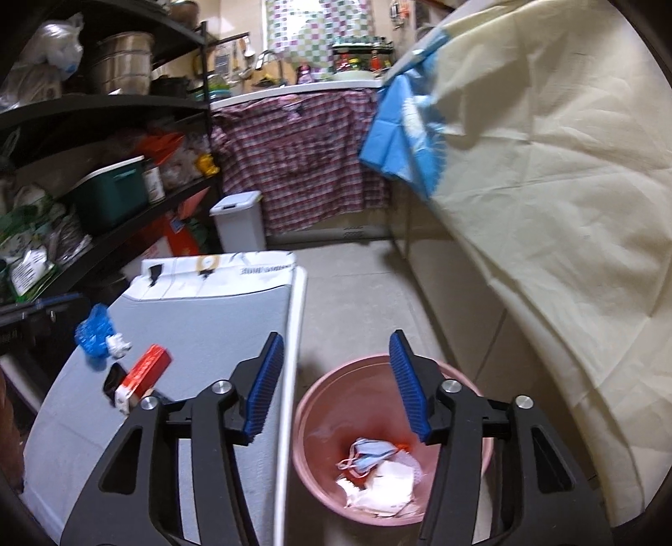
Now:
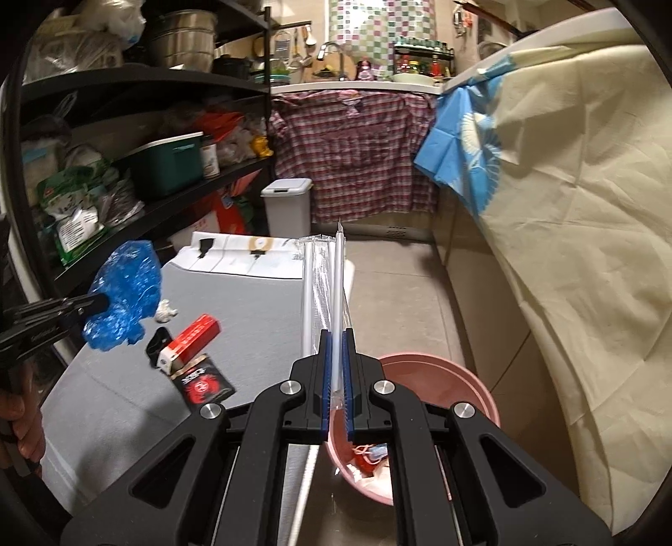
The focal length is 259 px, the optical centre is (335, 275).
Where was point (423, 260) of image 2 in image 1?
[384, 256]
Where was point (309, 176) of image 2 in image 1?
[258, 188]
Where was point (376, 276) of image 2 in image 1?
[338, 281]
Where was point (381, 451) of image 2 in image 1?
[368, 462]
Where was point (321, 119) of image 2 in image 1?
[263, 128]
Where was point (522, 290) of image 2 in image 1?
[489, 267]
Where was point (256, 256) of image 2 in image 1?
[205, 276]
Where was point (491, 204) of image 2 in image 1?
[441, 183]
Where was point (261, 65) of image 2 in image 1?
[201, 82]
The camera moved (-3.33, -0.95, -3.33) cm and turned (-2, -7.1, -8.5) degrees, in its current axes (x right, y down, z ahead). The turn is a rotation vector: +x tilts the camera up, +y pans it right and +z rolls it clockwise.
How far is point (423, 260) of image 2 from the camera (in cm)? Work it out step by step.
In image 1: (384, 256)
Lens distortion: small
With the camera's turn undone = (384, 256) rotated by (2, 7.1, 8.5) degrees = (421, 256)
Disparity in y = 256 − 260 = -4 px, too small to triangulate
Depth ≈ 120.4 cm
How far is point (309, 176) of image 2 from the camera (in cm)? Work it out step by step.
In image 1: (258, 188)
Lens distortion: small
With the camera's turn undone = (258, 188) rotated by (2, 7.1, 8.5) degrees = (305, 172)
Disparity in x = 305 − 309 = -4 px, too small to triangulate
Depth ≈ 120.8 cm
